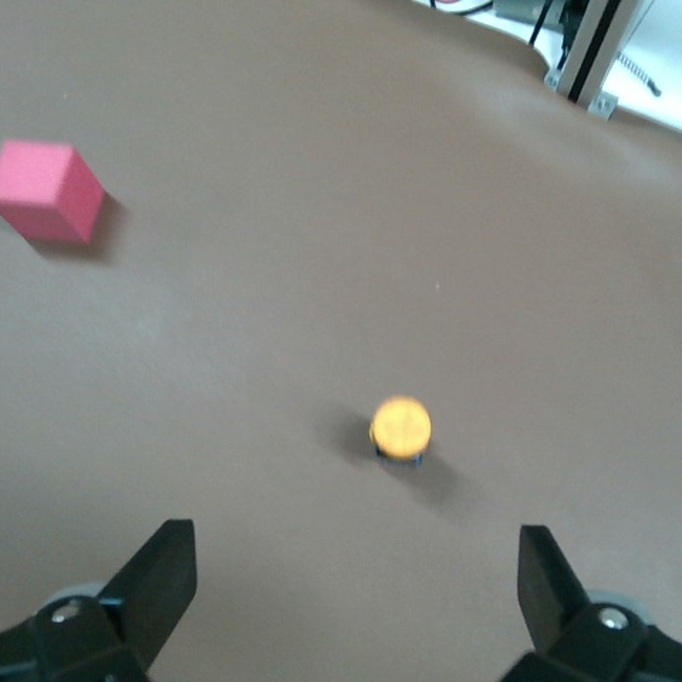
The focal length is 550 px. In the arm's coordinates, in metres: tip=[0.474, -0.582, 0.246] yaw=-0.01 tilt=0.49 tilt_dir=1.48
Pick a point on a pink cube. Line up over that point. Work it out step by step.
Pink cube: at (41, 188)
Where the gripper would land: (366, 570)
Gap right in the image ≈ -0.264 m
Gap up in the image ≈ 0.290 m
Image right, in the arm's axes = (cos(yaw), sin(yaw)) = (cos(-0.01), sin(-0.01)) = (1.000, -0.010)
Image up, in the arm's axes = (-sin(yaw), cos(yaw)) = (0.010, 1.000)
Move = gap right * image right + gap up * image up = -0.264 * (1.000, -0.010) + 0.290 * (0.010, 1.000) = (-0.261, 0.293) m
Target = tip + move = (0.474, -0.582) + (-0.261, 0.293) = (0.213, -0.289) m
Distance to move = sqrt((-0.261)^2 + 0.293^2) = 0.392 m
Lined up before moving (within 0.02 m)? 0.392 >= 0.02, so no
